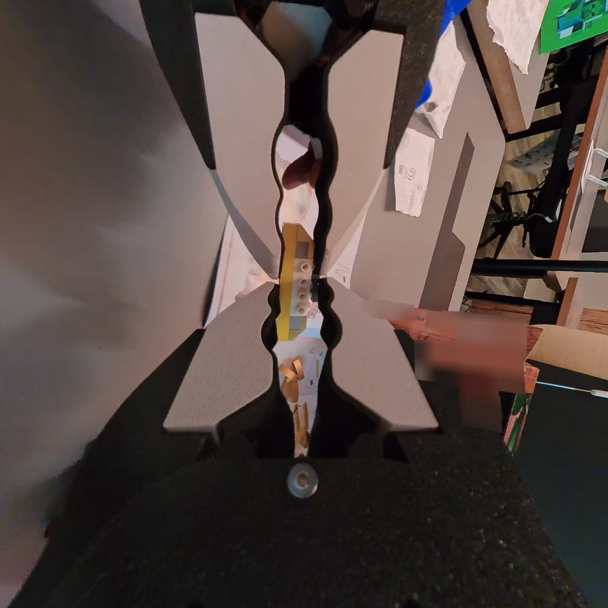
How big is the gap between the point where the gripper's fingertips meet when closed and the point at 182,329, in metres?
0.130

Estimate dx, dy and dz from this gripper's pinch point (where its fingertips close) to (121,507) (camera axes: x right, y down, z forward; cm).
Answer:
(-3.3, 4.9, -9.4)

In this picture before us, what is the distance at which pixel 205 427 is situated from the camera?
0.204 ft

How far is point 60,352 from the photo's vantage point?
0.560 ft

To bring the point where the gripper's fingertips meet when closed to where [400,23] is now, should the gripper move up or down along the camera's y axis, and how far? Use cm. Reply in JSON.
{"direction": "up", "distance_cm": 8.2}

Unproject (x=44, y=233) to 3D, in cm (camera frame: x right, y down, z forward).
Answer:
(-15.9, -4.3, 15.6)

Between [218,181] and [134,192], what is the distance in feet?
0.412

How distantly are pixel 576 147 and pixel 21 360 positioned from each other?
2.354 m

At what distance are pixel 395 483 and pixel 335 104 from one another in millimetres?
114

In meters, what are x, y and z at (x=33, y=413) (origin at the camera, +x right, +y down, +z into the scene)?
(-0.177, 0.072, 0.167)

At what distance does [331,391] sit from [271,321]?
0.127ft

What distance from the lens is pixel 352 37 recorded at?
0.274 feet

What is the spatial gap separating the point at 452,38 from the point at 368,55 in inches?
17.37

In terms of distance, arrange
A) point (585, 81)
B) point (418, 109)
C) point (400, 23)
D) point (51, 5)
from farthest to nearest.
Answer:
point (585, 81) > point (418, 109) > point (51, 5) > point (400, 23)

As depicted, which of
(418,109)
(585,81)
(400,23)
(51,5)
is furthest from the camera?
(585,81)

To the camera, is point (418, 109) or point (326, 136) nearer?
point (326, 136)

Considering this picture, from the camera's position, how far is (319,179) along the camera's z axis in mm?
113

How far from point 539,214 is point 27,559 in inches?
79.05

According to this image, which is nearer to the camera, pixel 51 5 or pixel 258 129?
pixel 258 129

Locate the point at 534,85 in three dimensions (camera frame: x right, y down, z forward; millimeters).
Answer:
(486, -460, 538)

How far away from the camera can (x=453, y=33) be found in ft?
1.170

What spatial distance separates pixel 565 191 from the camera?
1.414m

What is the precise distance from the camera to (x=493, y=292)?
288.8 cm

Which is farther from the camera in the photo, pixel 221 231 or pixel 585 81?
pixel 585 81

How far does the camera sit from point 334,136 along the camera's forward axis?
3.78 inches

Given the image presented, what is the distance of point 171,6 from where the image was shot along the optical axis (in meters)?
0.072

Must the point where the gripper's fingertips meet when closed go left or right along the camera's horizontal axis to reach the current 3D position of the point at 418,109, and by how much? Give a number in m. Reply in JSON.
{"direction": "right", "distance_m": 0.160}
